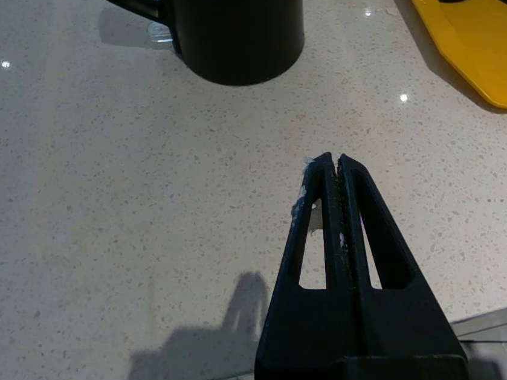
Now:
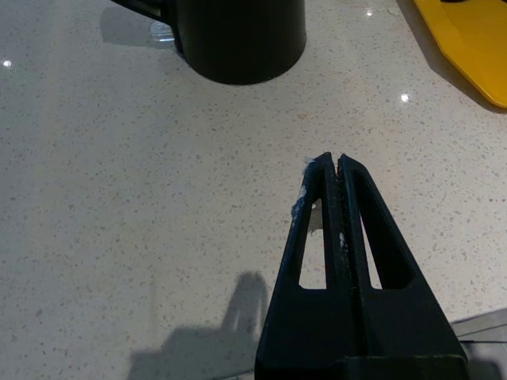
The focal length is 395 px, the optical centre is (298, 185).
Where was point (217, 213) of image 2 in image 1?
[215, 214]
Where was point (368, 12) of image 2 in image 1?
[367, 13]
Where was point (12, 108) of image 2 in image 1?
[10, 109]
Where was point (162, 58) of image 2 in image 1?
[160, 58]
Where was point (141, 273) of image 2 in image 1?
[139, 275]
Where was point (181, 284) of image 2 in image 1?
[179, 285]
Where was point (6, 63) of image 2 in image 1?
[4, 64]
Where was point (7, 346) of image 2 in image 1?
[5, 348]
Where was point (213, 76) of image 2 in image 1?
[211, 77]
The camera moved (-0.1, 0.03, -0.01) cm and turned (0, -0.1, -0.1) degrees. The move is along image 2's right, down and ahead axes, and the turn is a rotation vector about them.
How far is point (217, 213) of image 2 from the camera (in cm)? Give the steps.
In image 1: (215, 214)
Lens distortion: small
Corrected for the turn = (215, 214) rotated by (0, 0.1, 0.1) degrees = (216, 214)
Disparity in x = 216 − 217 = -1 px, too small to triangulate
Estimated depth ≈ 32.6 cm
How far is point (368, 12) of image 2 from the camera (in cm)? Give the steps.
In image 1: (367, 13)
Lens distortion: small
Corrected for the turn = (367, 13) rotated by (0, 0.1, 0.1) degrees = (368, 13)
Disparity in y = 13 − 12 = 1 px, too small to triangulate
Estimated depth ≈ 44.5 cm
